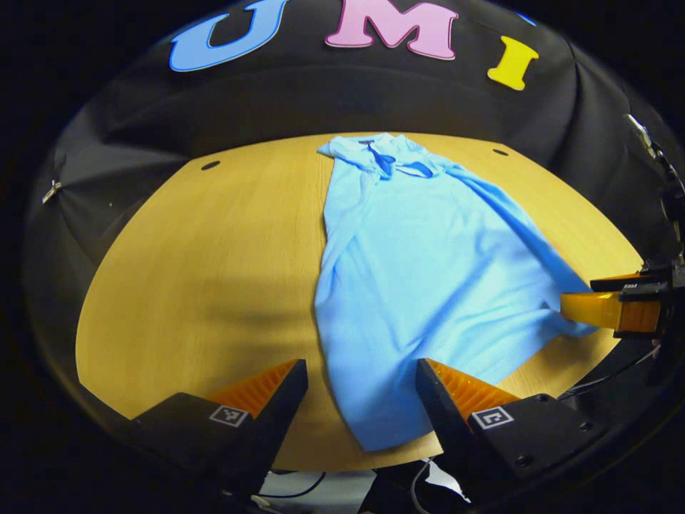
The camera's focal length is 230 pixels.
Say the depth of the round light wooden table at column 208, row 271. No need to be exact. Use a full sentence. The round light wooden table at column 208, row 271 sits 218 mm from the camera.
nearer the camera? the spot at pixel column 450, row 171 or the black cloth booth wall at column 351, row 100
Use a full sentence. Between the spot at pixel column 450, row 171 and the black cloth booth wall at column 351, row 100, the lens is nearest to the spot at pixel column 450, row 171.
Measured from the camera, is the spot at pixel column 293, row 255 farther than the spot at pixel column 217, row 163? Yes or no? No
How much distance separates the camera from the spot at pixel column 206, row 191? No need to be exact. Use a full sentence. The distance between the camera and the spot at pixel column 206, row 191 comes out to 363 mm.
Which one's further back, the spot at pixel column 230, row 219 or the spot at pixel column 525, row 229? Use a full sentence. Ranking the spot at pixel column 230, row 219 and the spot at pixel column 525, row 229 by depth, the farther comes out as the spot at pixel column 230, row 219.
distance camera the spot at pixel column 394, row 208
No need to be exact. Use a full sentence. The camera depth at the spot at pixel column 394, row 208 is 275 mm.
